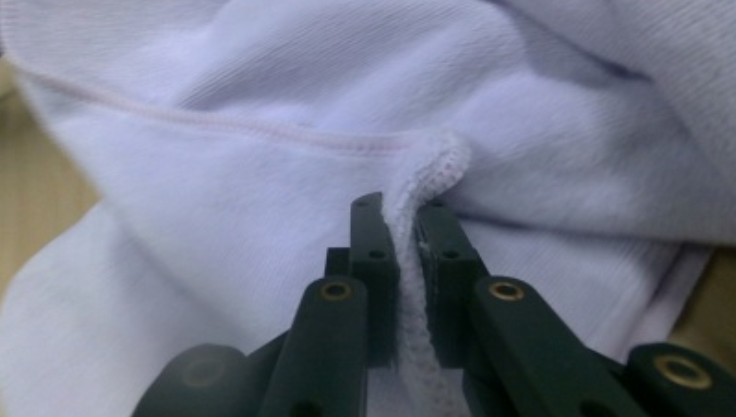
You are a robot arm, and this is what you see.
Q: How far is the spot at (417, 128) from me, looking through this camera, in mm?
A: 125 millimetres
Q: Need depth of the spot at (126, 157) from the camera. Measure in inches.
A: 6.3 inches
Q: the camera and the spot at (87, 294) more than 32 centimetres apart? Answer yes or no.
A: no
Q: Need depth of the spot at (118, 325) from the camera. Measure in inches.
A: 6.2 inches
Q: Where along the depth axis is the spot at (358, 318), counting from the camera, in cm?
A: 6.4 centimetres
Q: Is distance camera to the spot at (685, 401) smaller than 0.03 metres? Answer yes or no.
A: no
